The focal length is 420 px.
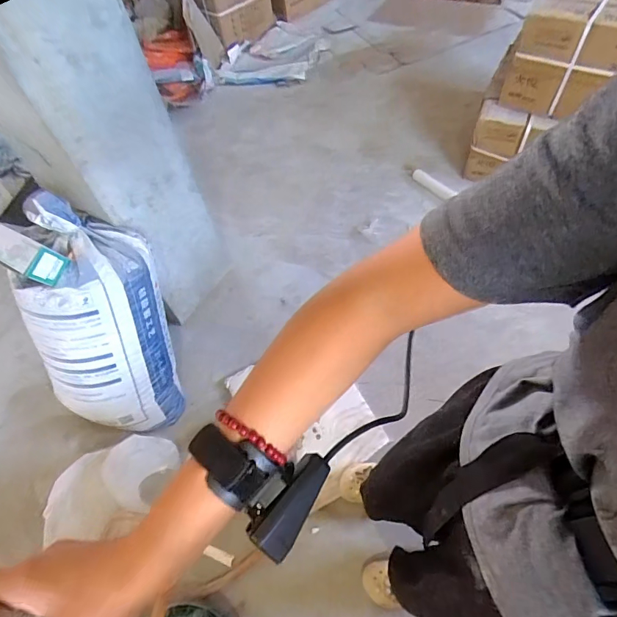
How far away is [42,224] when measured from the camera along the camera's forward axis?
3.381 ft

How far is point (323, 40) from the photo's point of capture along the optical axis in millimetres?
2387

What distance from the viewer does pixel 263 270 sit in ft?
5.555

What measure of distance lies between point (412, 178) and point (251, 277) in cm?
83.9

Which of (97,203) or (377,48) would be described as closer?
(97,203)

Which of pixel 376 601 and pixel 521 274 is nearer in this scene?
pixel 521 274

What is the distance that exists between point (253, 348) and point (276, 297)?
22.2 cm

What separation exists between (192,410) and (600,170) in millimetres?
1392

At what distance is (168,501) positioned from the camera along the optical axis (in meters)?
0.255

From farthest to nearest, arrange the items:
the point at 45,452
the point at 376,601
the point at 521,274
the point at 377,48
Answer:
the point at 377,48 > the point at 45,452 > the point at 376,601 > the point at 521,274

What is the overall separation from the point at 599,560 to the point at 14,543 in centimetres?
164.0

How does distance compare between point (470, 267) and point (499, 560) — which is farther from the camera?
point (499, 560)

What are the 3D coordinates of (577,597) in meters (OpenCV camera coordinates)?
(0.178, 0.191, 0.283)

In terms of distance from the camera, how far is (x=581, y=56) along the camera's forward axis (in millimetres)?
1311

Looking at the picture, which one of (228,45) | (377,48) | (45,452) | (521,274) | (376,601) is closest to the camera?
(521,274)

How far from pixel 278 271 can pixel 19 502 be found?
1.177m

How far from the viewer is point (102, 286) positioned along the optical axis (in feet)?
3.358

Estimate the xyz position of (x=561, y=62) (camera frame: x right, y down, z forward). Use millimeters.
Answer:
(791, -769, 1322)

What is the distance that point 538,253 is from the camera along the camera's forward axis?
194 mm

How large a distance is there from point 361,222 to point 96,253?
1.099 m

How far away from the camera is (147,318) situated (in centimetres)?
117.4

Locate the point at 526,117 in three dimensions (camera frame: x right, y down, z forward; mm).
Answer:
(771, -678, 1498)

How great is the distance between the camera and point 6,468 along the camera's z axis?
4.630 ft
